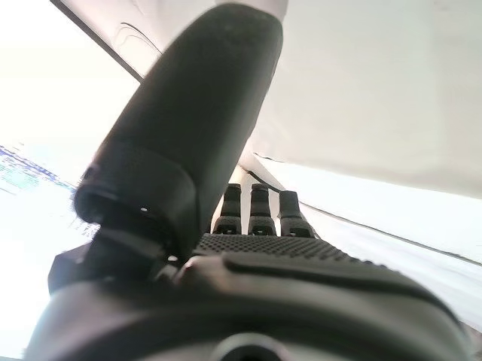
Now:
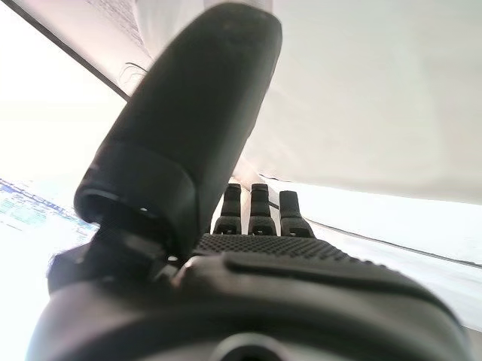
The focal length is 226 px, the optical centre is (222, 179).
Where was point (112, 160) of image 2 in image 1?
on the gripper
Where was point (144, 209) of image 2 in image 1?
on the gripper
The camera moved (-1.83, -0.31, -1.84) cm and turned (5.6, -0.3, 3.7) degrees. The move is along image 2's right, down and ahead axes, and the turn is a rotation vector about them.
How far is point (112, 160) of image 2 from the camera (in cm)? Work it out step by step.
Same point in image 1: it moves with the camera, so can't triangulate
Depth by eye ~ 4.9 cm
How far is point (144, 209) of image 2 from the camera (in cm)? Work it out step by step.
Same point in image 1: it moves with the camera, so can't triangulate
Depth by eye ~ 4.8 cm
